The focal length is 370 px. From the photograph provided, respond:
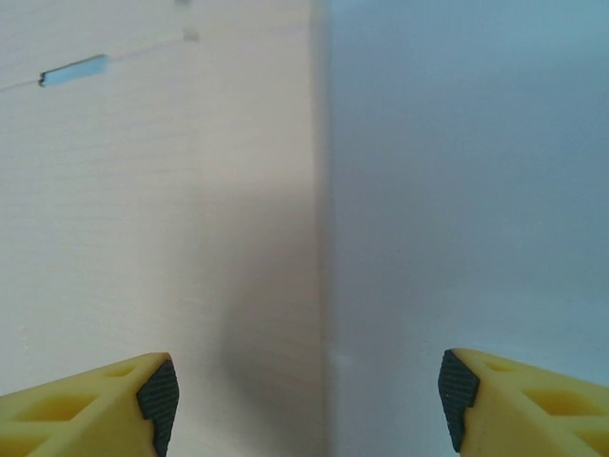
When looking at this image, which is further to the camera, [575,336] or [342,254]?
[342,254]

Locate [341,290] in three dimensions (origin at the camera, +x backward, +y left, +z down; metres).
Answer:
(-0.152, -0.014, 0.026)

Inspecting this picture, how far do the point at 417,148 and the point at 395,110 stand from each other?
0.056 ft

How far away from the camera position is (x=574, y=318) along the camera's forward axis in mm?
118

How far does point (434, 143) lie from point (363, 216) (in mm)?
38

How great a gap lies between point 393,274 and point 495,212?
0.042 metres

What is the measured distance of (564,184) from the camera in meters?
0.120

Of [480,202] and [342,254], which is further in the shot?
[342,254]

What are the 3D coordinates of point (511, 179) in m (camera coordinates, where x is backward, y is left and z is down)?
(-0.126, -0.070, -0.017)

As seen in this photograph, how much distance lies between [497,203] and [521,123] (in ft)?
0.092

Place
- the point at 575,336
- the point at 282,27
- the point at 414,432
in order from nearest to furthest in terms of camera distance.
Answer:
1. the point at 575,336
2. the point at 414,432
3. the point at 282,27

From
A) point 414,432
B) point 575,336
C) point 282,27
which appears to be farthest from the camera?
point 282,27

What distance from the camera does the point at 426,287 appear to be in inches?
5.42

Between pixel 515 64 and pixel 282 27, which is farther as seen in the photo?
pixel 282 27

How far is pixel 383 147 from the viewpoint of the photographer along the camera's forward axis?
0.145 metres

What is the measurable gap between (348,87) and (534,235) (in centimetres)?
8.8

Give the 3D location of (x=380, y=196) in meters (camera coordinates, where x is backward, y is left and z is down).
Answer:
(-0.145, -0.029, -0.012)

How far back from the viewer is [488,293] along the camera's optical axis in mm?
129

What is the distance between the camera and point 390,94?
0.144 m

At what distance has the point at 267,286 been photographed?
6.53 inches

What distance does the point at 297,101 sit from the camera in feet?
0.525

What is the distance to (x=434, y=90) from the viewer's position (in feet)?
0.451
